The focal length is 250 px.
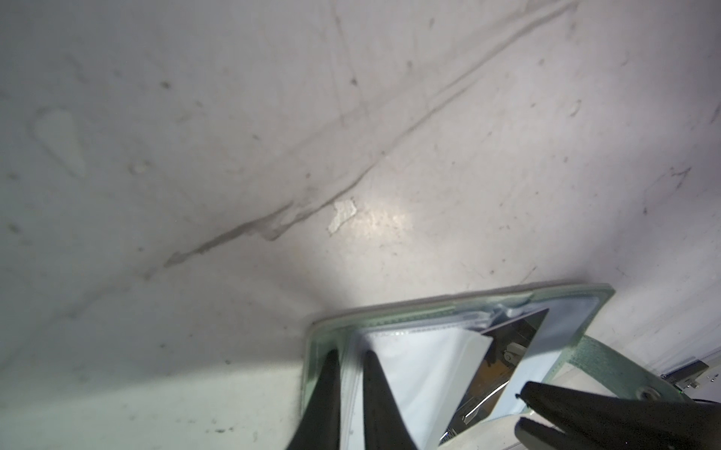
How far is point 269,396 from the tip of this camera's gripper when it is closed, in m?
0.036

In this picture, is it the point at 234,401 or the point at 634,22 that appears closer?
the point at 634,22

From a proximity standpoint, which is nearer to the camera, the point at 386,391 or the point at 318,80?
the point at 318,80

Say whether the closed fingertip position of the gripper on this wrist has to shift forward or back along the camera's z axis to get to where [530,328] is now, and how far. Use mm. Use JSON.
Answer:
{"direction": "forward", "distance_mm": 34}

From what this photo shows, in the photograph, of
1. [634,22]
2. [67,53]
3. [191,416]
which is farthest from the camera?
[191,416]

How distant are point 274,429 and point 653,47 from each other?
0.602ft

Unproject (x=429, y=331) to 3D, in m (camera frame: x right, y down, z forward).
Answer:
(0.030, 0.043, 0.105)

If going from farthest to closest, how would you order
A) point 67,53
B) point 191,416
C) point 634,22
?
point 191,416 → point 634,22 → point 67,53

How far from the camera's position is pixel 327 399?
0.231 feet

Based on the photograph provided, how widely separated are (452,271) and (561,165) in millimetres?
49

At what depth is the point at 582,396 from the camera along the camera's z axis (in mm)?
114

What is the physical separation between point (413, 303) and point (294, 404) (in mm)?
64

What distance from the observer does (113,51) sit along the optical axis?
0.137 feet

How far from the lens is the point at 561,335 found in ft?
0.473

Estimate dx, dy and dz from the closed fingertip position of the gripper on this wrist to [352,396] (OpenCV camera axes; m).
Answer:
(-0.002, 0.021, 0.015)

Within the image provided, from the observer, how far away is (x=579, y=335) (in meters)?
0.152

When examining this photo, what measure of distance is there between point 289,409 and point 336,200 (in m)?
0.091

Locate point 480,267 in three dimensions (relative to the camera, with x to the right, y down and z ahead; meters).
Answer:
(0.048, 0.017, 0.098)

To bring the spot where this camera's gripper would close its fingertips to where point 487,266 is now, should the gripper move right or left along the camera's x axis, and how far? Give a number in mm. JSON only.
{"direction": "right", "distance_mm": 51}

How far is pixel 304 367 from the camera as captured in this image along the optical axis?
0.312 ft

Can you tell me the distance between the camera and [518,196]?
85 mm

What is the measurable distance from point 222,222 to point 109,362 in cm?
5.2

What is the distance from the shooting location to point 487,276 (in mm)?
102

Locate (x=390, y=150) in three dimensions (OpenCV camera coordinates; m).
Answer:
(0.009, -0.017, 0.064)

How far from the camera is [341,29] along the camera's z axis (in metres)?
0.049

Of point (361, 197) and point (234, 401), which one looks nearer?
point (361, 197)

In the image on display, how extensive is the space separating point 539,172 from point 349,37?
7.3cm
